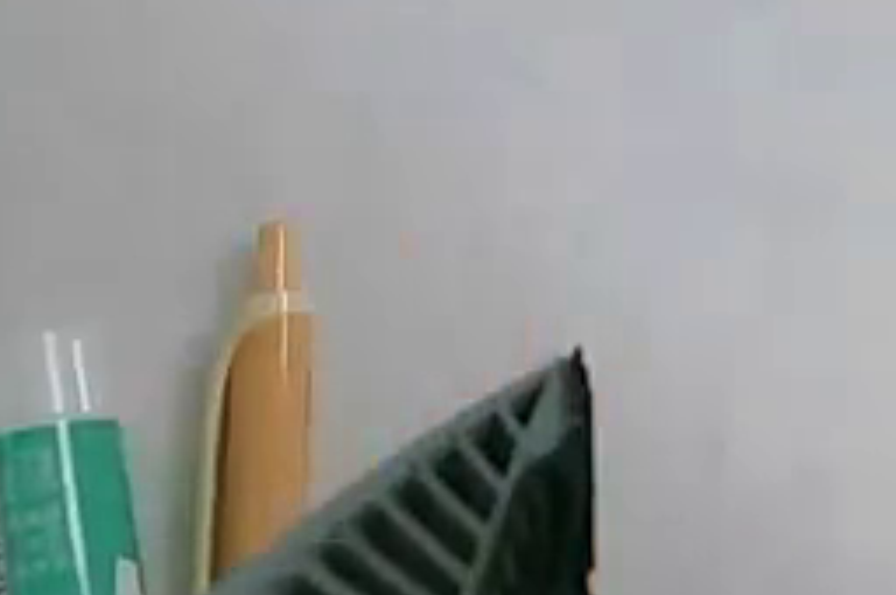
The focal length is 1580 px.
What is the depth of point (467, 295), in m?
0.24
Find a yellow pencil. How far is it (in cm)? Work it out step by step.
Location: (260, 425)
Endpoints: (207, 405), (312, 413)
Size in pixels = sqrt((312 - 207)^2 + (413 - 405)^2) = 105 px
Actual size ≈ 1.5 cm
Distance = focal length * actual size / size in pixels = 1580 * 1.5 / 105 = 22.6 cm
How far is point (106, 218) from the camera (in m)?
0.23
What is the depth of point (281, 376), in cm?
22.5
